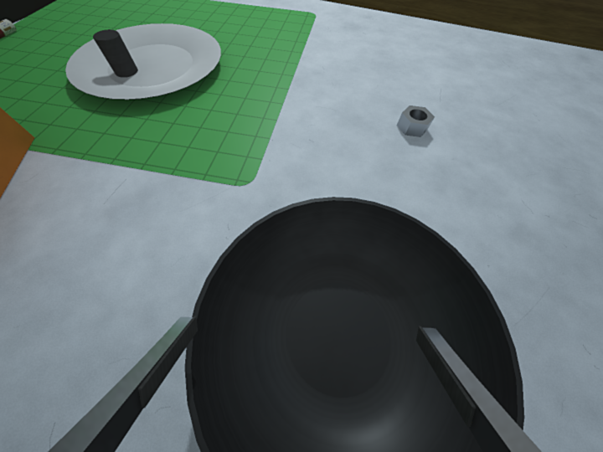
The plate at pixel <154, 59> vs the nut at pixel <413, 125>, which is nearer the lens? Comparing the plate at pixel <154, 59> and the nut at pixel <413, 125>, the smaller distance from the camera belongs to the nut.
Estimate how far the cylinder at pixel <115, 53> lies from the bowl at pixel <341, 336> in the physical scene. (in centimetres) The distance of the bowl at pixel <341, 336> from the cylinder at pixel <115, 53> is about 40.1 cm.
farther from camera: the bowl at pixel <341, 336> or the cylinder at pixel <115, 53>? Of the bowl at pixel <341, 336> and the cylinder at pixel <115, 53>, the camera is farther from the cylinder.
Which is further off, the point at <47, 208> or the point at <467, 356>? Ranking the point at <47, 208> and the point at <467, 356> by depth, the farther comes out as the point at <47, 208>.
how much further back is the point at <433, 206> compared to the point at <286, 392>
(in centimetres) The extra depth of the point at <433, 206> over the point at <286, 392> is 8.2 cm.
